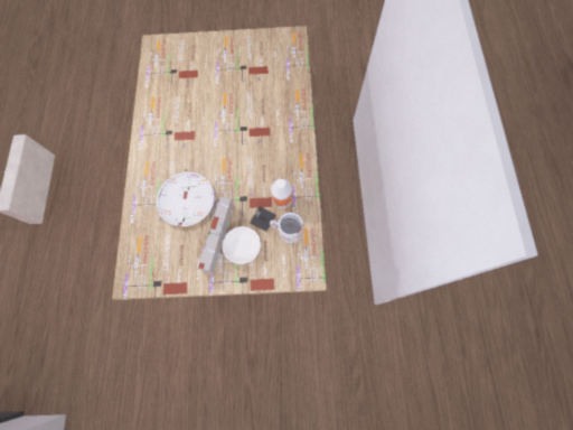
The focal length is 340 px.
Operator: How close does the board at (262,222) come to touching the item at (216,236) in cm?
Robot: 7.2 centimeters
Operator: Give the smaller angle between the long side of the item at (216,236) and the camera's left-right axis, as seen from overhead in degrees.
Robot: 77 degrees
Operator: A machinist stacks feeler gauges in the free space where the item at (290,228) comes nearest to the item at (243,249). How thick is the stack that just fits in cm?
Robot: 5.5 centimeters
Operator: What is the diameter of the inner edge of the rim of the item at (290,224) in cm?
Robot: 6.7 centimeters
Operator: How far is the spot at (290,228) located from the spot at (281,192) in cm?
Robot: 14.6 centimeters
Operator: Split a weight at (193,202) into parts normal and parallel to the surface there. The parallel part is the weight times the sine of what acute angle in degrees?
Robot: 0 degrees
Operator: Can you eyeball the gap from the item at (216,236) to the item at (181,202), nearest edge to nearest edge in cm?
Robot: 3.1 centimeters
